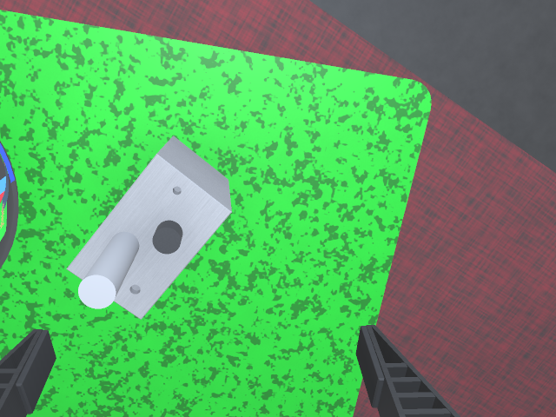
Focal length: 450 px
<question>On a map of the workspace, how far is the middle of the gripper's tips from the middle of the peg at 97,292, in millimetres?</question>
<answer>42</answer>
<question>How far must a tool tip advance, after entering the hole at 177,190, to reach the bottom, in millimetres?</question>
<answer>6</answer>
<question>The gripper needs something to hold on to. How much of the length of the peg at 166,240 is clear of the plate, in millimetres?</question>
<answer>11</answer>
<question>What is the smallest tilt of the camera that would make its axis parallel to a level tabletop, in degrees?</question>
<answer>73</answer>
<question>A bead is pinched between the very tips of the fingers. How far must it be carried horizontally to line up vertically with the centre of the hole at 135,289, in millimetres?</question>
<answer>41</answer>
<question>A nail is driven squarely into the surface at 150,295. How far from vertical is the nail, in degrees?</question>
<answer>0</answer>
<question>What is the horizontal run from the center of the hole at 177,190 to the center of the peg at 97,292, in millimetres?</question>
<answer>37</answer>
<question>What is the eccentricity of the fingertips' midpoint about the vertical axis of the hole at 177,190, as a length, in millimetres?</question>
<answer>36</answer>
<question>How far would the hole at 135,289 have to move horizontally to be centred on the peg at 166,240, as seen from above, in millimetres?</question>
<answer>34</answer>
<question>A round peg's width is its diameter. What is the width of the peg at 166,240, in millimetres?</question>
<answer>13</answer>
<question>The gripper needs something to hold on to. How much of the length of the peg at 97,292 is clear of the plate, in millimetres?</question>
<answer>51</answer>
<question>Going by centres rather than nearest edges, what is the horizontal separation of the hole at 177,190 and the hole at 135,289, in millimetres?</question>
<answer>55</answer>
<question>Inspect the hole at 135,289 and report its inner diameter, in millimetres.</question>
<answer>5</answer>
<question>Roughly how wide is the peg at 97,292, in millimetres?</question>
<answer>14</answer>
